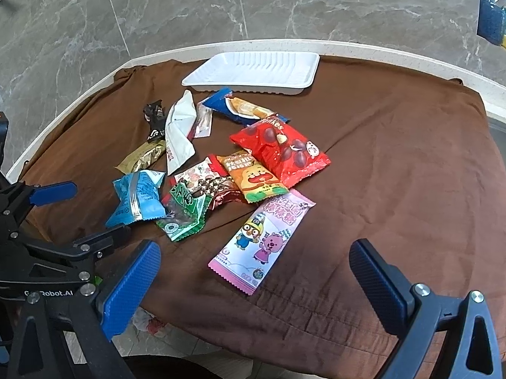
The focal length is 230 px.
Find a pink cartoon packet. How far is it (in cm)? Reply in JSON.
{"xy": [262, 239], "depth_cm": 21.3}
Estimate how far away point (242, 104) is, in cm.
34.2
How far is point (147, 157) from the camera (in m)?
0.32
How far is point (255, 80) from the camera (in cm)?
47.4
